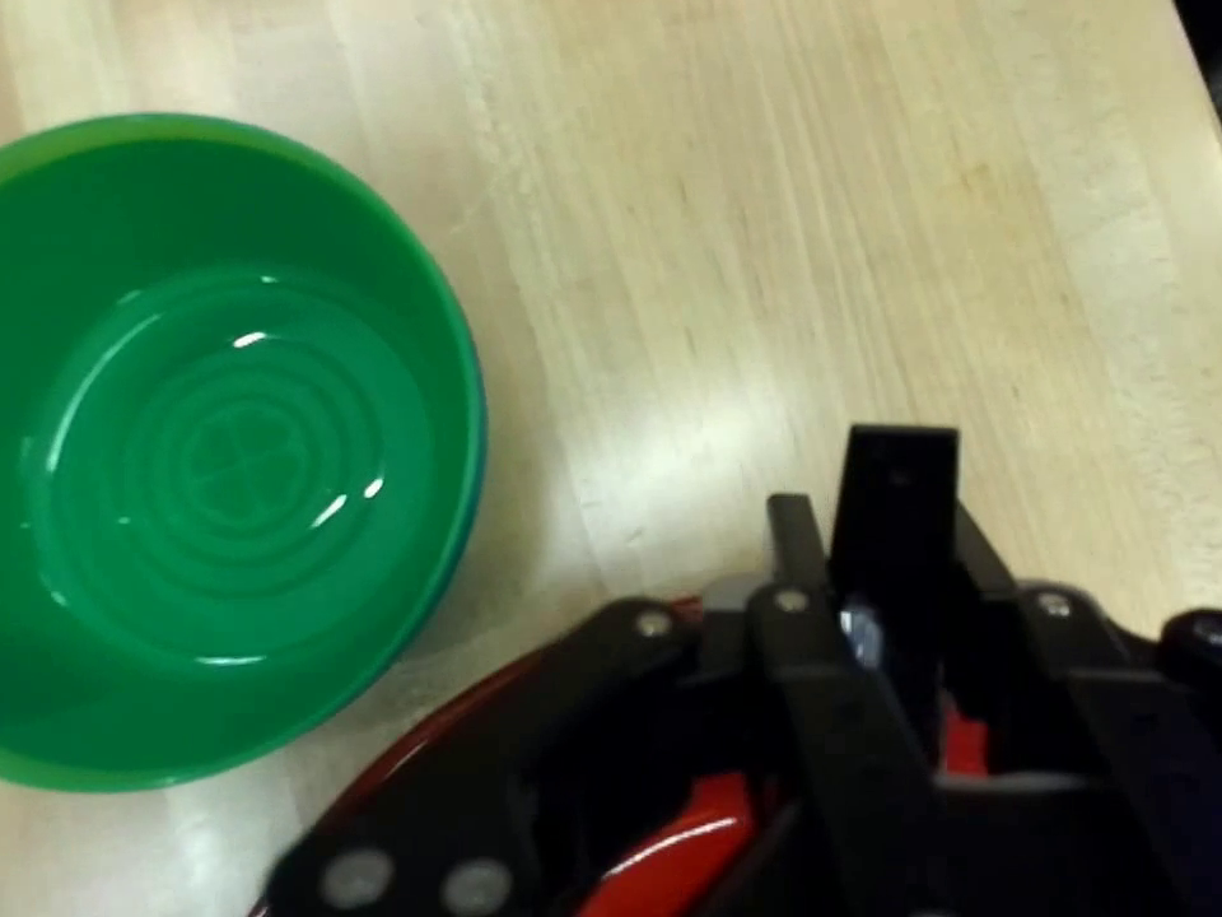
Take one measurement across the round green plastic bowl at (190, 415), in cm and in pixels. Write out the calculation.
True size ≈ 12.0 cm
Edge pixels: (187, 116), (187, 778)
Size in pixels = 778 - 116 = 662 px
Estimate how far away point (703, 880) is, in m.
0.200
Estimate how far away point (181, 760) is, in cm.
16.5
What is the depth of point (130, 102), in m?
0.237
